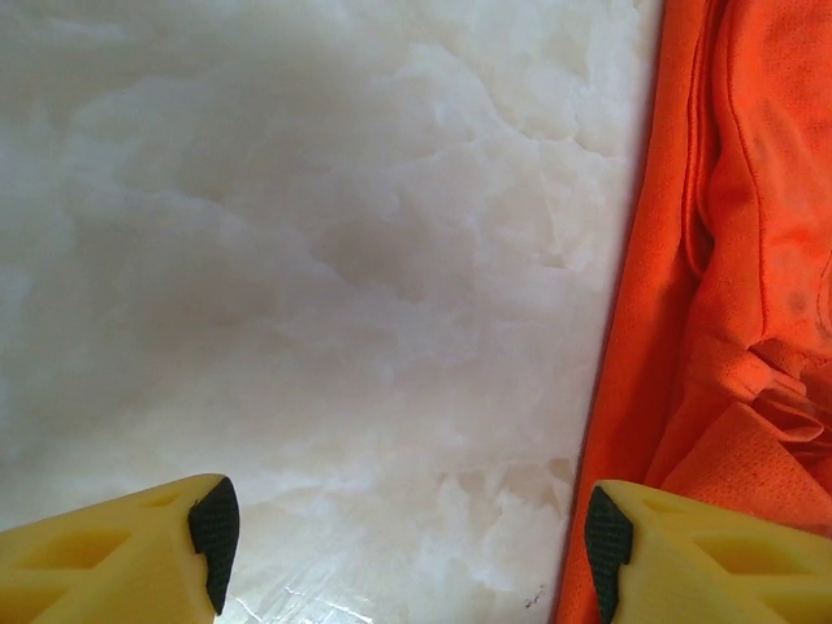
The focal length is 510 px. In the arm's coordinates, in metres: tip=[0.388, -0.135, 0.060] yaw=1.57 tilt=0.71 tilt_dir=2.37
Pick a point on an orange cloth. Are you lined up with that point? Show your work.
Orange cloth: pixel (711, 412)
Where the gripper would land if it went straight down: (322, 453)
Gap right in the picture ≈ 0.126 m
Gap up in the picture ≈ 0.005 m
Picture right, in the arm's axes = (cos(yaw), sin(yaw)) = (cos(1.57), sin(1.57)) = (0.001, 1.000)
Picture up, in the arm's axes = (-sin(yaw), cos(yaw)) = (-1.000, 0.001)
Move = gap right × picture right + gap up × picture up = 0.126 × (0.001, 1.000) + 0.005 × (-1.000, 0.001) = (-0.005, 0.126) m
Goal = tip + move = (0.388, -0.135) + (-0.005, 0.126) = (0.383, -0.009) m
Length of the move = √((-0.005)² + 0.126²) = 0.126 m
Lined up (within 0.02 m)? 0.126 ≥ 0.02, so no
